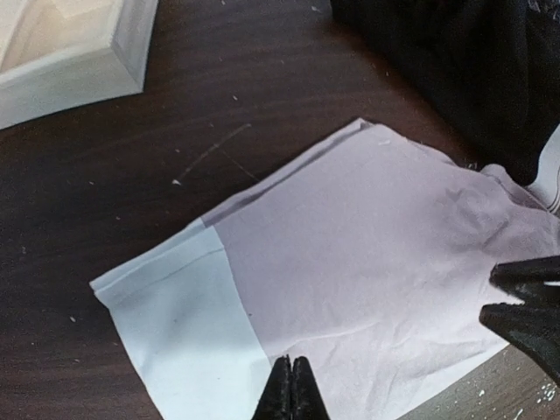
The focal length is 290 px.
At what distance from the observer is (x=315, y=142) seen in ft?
0.526

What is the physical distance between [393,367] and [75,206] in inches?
8.31

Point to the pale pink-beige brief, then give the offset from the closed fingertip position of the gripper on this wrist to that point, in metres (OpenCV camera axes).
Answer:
(367, 254), offset (0.041, -0.033, 0.059)

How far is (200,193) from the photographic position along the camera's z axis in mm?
152

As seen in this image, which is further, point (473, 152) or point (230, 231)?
point (473, 152)

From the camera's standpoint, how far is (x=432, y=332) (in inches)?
5.94

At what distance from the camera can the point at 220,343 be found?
140mm

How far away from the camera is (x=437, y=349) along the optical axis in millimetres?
154

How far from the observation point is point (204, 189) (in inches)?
6.01

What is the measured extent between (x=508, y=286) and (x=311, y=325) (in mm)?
98

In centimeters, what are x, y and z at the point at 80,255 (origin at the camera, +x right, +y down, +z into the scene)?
(-12.2, 2.2, 14.2)

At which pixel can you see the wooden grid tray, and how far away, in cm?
(71, 52), 10.3 cm

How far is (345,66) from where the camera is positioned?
0.167 metres

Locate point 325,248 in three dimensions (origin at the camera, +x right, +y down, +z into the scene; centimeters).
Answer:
(1.9, 1.5, 15.2)

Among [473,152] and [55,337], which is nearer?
[55,337]

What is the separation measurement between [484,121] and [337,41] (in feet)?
0.362

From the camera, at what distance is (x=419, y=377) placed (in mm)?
151

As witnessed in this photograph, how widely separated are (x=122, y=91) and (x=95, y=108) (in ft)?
0.076
